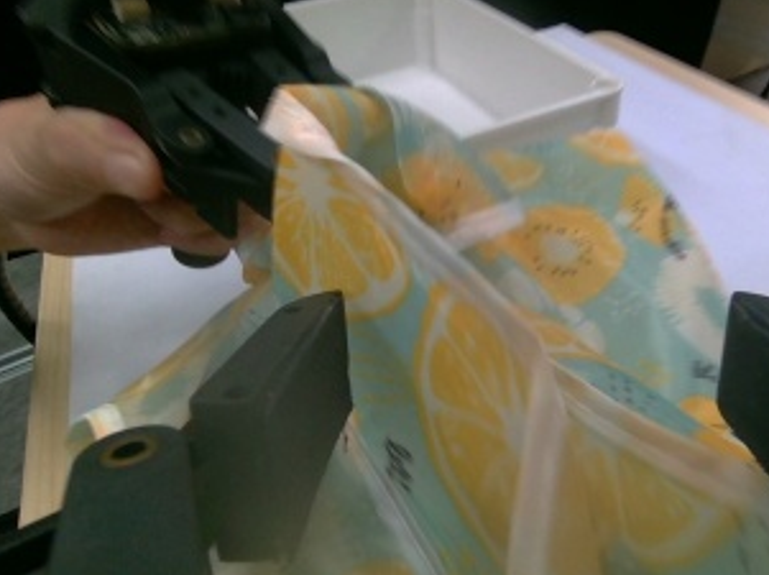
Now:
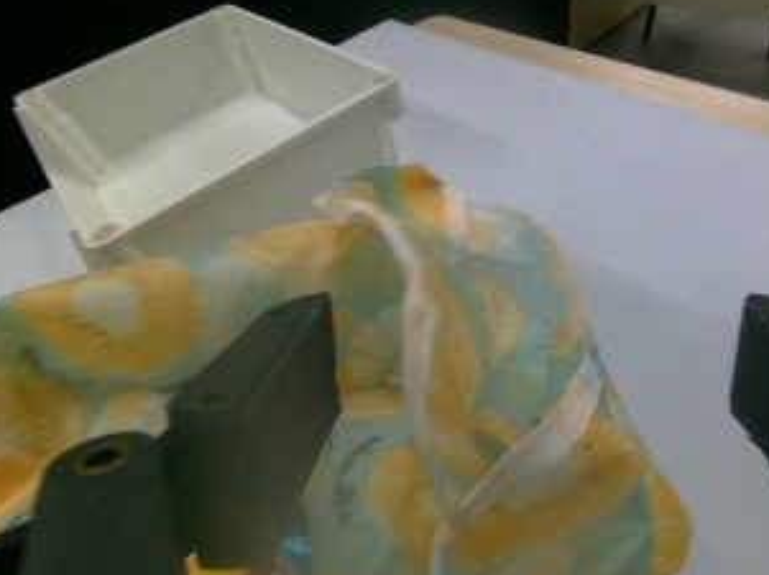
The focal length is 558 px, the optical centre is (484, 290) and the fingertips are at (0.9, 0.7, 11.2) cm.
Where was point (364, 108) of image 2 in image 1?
[583, 110]
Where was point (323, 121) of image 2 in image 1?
[539, 115]
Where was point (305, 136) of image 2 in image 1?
[513, 128]
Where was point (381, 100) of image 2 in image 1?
[602, 106]
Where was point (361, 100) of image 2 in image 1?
[585, 102]
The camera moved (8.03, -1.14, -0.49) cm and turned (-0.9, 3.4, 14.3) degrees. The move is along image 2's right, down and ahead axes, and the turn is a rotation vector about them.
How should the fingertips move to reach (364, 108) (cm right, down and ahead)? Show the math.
In image 1: (583, 110)
Lens distortion: small
Corrected for the turn = (583, 110) rotated by (0.9, -3.4, -14.3) degrees = (502, 87)
Shift in x = 502 - 364 = 138 px
Pixels from centre = 502 - 484 = 18 px
Depth = (focal length * move right - pixels from centre * move ahead) / shift = (558 * 8.03 - 18 * (-0.49)) / 138 = (4480.74 - (-8.82)) / 138 = 4489.56 / 138 = 32.5 cm
Right of the camera = (x - centre x) * depth / focal length = (364 - 484) * 32.5 / 558 = -7.0 cm
Down from the camera = (y - centre y) * depth / focal length = (108 - 290) * 32.5 / 558 = -10.6 cm
Offset = (right, down, depth) - fingertips = (-7.0, -10.6, 32.5) - (0.9, 0.7, 11.2) = (-7.9, -11.3, 21.3) cm
Between the fingers? no
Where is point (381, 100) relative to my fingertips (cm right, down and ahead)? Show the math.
In image 1: (602, 106)
Lens distortion: small
Corrected for the turn = (602, 106) rotated by (0.9, -3.4, -14.3) degrees = (519, 79)
Shift in x = 519 - 381 = 138 px
Pixels from centre = 519 - 484 = 35 px
Depth = (focal length * move right - pixels from centre * move ahead) / shift = (558 * 8.03 - 35 * (-0.49)) / 138 = (4480.74 - (-17.15)) / 138 = 4497.89 / 138 = 32.6 cm
Right of the camera = (x - centre x) * depth / focal length = (381 - 484) * 32.6 / 558 = -6.0 cm
Down from the camera = (y - centre y) * depth / focal length = (100 - 290) * 32.6 / 558 = -11.1 cm
Offset = (right, down, depth) - fingertips = (-6.0, -11.1, 32.6) - (0.9, 0.7, 11.2) = (-6.9, -11.8, 21.4) cm
Between the fingers? no
